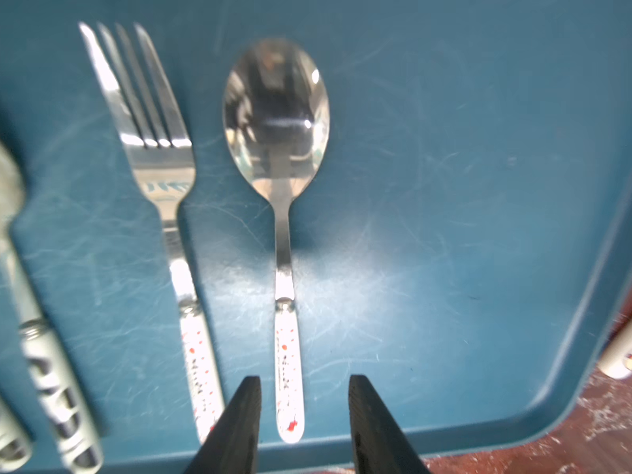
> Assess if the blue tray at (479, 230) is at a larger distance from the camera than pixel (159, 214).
yes
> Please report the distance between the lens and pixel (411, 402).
Somewhere near 0.166 m.
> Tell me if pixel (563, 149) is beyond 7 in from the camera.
no
